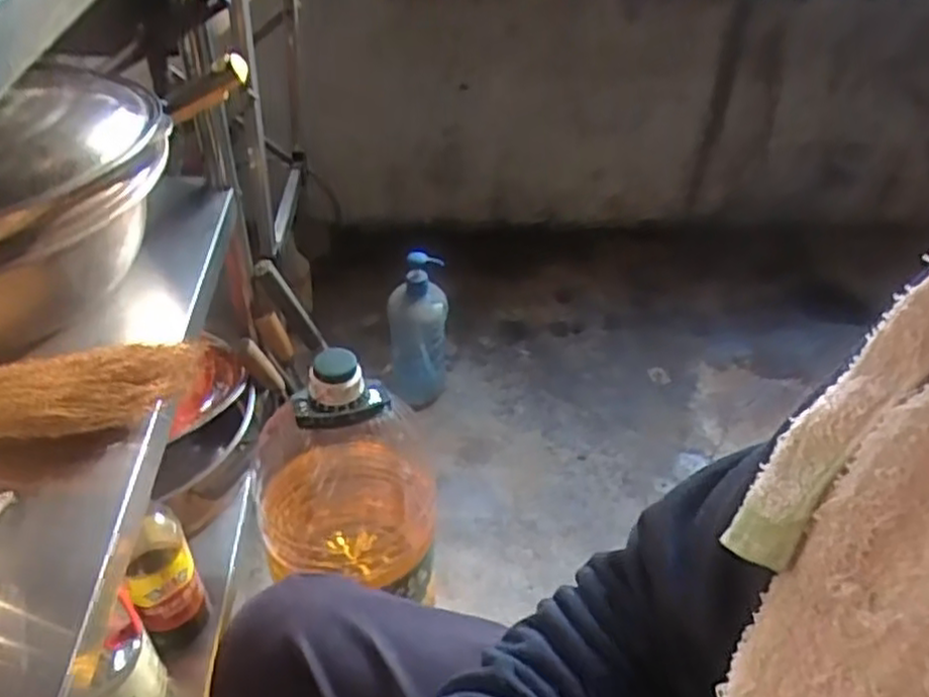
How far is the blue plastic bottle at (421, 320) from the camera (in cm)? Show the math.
Endpoints: (417, 251), (417, 409)
True size ≈ 26.1 cm
Apparent size = 409 − 251 = 158 px
Focal length ≈ 750 px
Depth = focal length × true size / apparent size = 750 × 26.1 / 158 = 123.9 cm
